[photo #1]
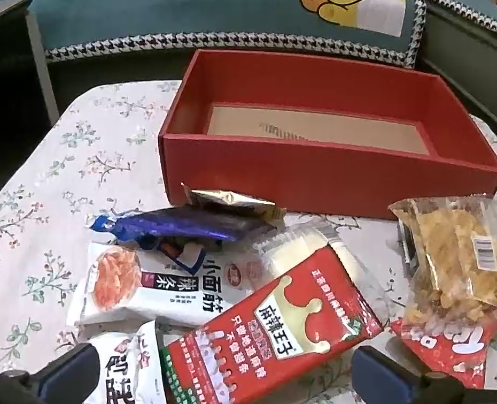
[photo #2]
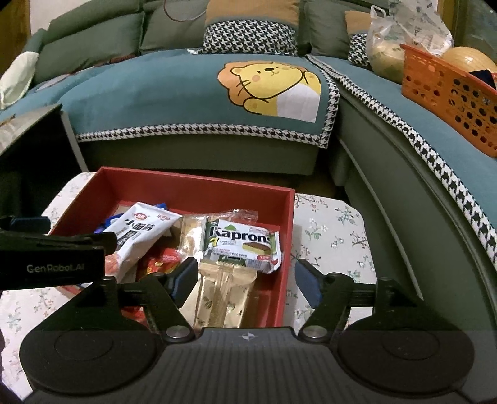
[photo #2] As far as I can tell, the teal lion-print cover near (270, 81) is 44 centimeters from the camera.
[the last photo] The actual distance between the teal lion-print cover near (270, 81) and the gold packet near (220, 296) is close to 43 centimeters.
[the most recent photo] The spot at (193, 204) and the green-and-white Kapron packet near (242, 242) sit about 12 centimeters from each other.
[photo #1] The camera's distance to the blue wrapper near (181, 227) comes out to 24 centimeters.
